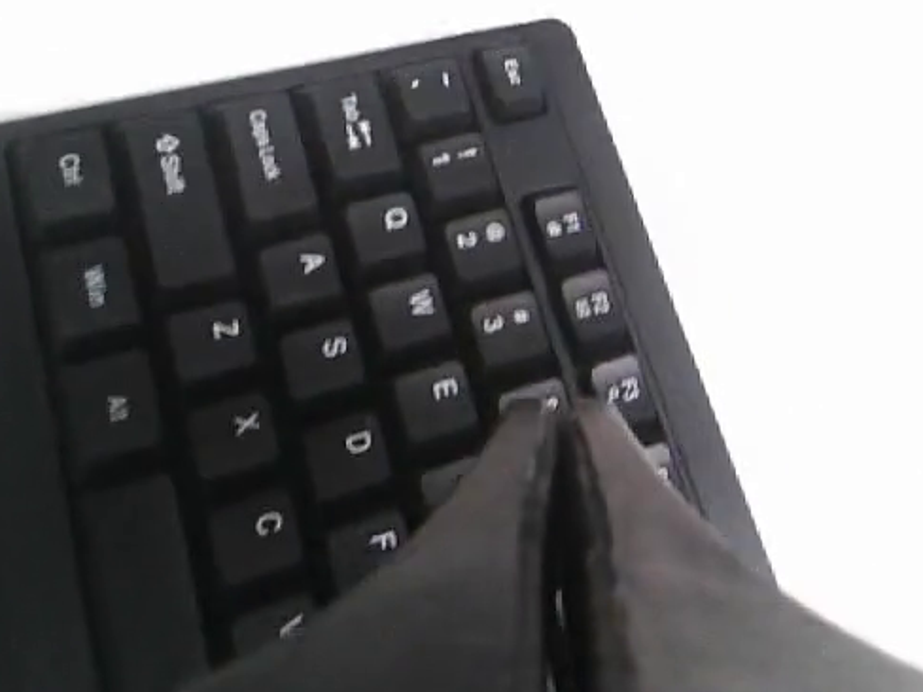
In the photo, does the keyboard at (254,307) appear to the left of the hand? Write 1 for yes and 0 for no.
1
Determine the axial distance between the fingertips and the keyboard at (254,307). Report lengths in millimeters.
Close to 69 mm.
